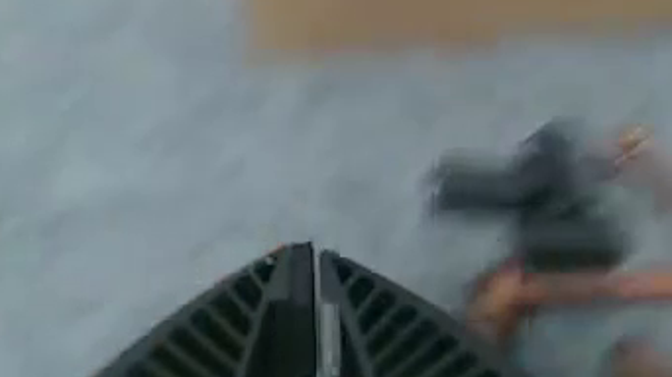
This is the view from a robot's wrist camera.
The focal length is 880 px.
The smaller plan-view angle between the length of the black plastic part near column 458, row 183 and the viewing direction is 86 deg.
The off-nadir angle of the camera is 38 deg.
